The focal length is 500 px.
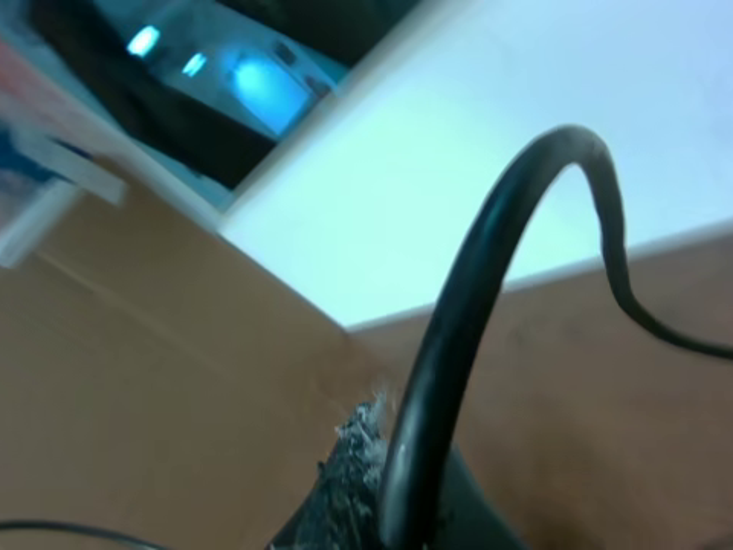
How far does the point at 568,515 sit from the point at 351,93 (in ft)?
1.750

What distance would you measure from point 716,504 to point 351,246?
633 mm

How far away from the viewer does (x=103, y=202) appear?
927 millimetres

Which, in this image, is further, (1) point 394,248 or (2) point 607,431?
(1) point 394,248

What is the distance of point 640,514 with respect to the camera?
1.322ft

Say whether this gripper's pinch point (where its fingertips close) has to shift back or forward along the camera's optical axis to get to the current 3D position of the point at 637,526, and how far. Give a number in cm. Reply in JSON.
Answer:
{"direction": "forward", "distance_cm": 30.4}

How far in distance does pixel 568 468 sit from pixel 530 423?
0.075m

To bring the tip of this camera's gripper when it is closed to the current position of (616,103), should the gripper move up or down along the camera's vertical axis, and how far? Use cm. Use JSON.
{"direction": "up", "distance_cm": 20.3}

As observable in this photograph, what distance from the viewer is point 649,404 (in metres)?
0.456

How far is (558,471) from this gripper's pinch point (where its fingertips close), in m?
0.465

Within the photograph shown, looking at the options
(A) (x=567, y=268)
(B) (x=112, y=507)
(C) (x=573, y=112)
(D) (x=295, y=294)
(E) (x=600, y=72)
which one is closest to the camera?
(E) (x=600, y=72)

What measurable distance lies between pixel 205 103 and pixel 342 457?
2.774 ft

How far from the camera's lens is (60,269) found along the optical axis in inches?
34.25

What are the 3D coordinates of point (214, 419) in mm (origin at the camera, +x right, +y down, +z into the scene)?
(-287, 274, 950)

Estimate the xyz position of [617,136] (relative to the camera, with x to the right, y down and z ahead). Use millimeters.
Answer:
(260, -143, 501)

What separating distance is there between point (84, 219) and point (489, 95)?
0.748 metres

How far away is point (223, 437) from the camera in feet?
3.118

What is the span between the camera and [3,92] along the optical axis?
87.4cm

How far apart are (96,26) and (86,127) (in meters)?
0.209

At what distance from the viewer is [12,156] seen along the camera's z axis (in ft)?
2.832

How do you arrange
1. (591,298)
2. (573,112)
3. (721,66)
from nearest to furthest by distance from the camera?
(721,66), (573,112), (591,298)

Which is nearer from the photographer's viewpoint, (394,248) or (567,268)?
(567,268)

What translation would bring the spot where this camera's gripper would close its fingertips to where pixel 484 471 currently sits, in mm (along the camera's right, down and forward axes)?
(132, 188, 462)

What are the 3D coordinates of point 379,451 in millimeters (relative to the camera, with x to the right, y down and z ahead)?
(2, 26, 74)

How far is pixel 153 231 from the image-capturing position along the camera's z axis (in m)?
0.965

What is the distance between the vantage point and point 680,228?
1.801 ft

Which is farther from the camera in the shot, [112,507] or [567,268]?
[112,507]
